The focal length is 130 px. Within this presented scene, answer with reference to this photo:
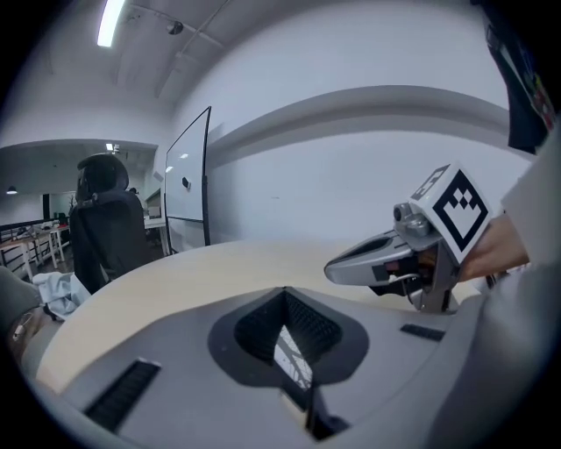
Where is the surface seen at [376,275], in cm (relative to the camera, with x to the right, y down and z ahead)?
(9.7, 5.2, 11.2)

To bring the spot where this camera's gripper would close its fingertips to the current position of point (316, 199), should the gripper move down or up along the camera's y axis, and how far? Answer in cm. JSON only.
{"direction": "up", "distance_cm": 19.8}

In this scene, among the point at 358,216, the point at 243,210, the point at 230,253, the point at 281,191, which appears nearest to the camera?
the point at 230,253

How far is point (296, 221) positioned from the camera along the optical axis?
2.687 ft

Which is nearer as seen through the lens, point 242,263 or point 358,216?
point 242,263

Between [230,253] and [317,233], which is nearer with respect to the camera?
[230,253]

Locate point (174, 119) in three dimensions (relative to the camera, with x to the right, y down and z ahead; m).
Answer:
(-2.097, -2.095, 1.781)

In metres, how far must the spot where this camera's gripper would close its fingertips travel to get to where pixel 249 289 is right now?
0.22

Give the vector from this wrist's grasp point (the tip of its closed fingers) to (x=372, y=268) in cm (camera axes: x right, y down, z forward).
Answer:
(8.5, -0.9, 0.3)

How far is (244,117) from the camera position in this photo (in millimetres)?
758

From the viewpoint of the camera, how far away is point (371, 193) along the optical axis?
1.866 feet

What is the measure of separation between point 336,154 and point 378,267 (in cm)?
70.4

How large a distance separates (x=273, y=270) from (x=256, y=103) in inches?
39.72

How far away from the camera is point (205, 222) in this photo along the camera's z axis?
87.0 centimetres

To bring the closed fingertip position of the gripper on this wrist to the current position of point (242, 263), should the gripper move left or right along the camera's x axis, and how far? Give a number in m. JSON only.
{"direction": "left", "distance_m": 0.139}

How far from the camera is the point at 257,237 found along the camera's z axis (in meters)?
1.02

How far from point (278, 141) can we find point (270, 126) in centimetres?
13.2

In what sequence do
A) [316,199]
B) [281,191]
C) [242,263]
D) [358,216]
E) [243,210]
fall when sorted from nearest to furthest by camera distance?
[242,263]
[358,216]
[316,199]
[281,191]
[243,210]

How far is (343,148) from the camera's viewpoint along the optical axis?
60.9cm

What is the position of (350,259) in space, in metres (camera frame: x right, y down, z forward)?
(0.083, 0.041, 0.143)

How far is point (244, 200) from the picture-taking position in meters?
1.06

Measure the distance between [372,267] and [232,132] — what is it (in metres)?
1.15

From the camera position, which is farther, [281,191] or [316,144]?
[281,191]

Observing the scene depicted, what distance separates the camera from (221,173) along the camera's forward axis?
3.966ft

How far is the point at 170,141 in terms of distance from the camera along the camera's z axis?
1.87 m

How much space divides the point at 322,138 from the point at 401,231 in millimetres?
740

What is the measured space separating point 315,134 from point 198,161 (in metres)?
0.86
